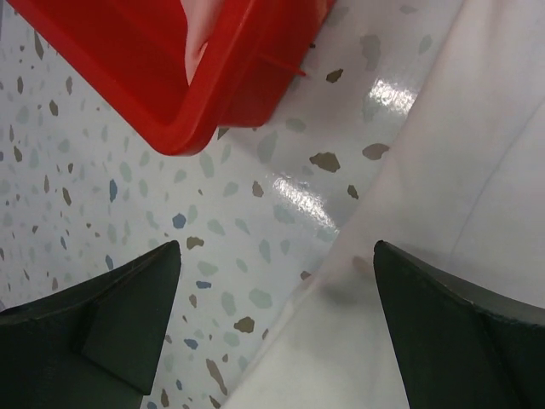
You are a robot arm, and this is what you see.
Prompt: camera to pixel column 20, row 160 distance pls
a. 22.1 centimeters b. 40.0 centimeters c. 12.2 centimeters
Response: b. 40.0 centimeters

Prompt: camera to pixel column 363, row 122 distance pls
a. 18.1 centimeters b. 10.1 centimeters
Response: a. 18.1 centimeters

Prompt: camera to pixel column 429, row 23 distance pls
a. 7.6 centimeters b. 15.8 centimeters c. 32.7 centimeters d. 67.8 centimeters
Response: b. 15.8 centimeters

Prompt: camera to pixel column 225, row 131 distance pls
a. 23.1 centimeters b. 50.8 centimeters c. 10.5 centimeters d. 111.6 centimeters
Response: a. 23.1 centimeters

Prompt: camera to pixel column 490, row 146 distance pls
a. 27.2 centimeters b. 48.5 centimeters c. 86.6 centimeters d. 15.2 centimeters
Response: d. 15.2 centimeters

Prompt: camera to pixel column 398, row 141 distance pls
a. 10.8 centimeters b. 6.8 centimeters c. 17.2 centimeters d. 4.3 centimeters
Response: c. 17.2 centimeters

